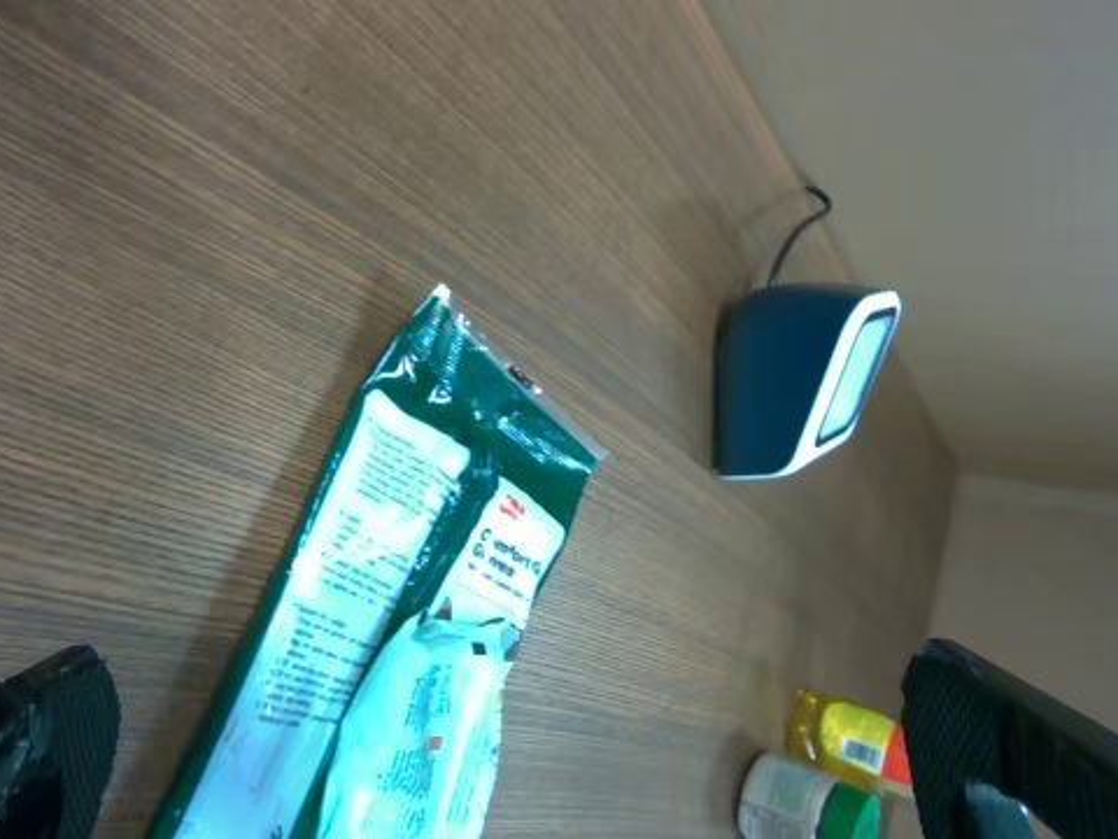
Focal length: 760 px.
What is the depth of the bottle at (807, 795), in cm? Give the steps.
Physical size: about 9.0 cm
Edges: (741, 795), (872, 795)
Size in the image = 872 - 741 = 131 px
Distance from the camera = focal length * physical size / size in the image = 760 * 9.0 / 131 = 52.2 cm
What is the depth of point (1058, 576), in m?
0.916
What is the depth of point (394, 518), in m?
0.273
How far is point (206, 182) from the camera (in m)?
0.224
